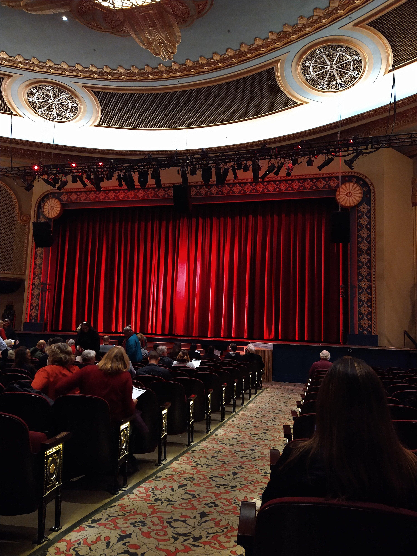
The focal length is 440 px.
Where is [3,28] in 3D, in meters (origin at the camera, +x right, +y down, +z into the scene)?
(-4.52, -5.50, 9.57)

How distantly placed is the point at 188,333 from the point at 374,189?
22.5ft

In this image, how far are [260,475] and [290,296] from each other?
9490 mm

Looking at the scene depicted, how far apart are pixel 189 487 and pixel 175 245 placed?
11376mm

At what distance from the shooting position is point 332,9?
28.1 feet

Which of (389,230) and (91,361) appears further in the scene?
(389,230)

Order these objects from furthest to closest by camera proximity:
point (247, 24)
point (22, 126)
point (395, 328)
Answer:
point (22, 126) > point (395, 328) > point (247, 24)

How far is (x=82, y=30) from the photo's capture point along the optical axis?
9.53 m

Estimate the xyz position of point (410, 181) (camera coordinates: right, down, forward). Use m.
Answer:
(5.49, -2.62, 11.80)

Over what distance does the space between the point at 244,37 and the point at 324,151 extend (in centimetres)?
305

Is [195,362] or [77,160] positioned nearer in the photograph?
[195,362]

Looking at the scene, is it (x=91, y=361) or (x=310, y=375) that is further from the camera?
(x=310, y=375)

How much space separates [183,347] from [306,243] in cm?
469

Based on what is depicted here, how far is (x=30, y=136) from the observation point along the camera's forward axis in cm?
1364

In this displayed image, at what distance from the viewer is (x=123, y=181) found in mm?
11789

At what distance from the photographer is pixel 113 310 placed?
1456cm

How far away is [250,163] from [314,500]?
12298 millimetres

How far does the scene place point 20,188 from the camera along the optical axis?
14.3m

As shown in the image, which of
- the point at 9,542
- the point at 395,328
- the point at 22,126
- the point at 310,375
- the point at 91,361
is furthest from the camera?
the point at 22,126

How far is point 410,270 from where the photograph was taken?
11.5m

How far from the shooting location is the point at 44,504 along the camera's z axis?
2307 millimetres

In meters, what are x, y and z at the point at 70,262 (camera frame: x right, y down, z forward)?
(-4.71, -0.52, 14.88)

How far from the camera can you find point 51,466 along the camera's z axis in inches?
93.3
